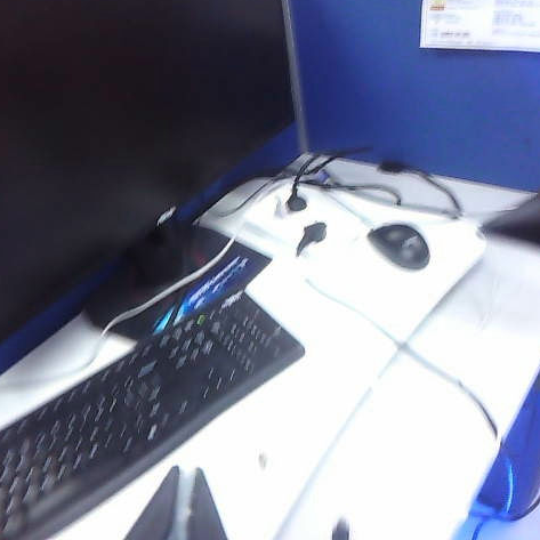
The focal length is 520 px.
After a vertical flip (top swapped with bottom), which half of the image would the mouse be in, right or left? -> right
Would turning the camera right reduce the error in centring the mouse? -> yes
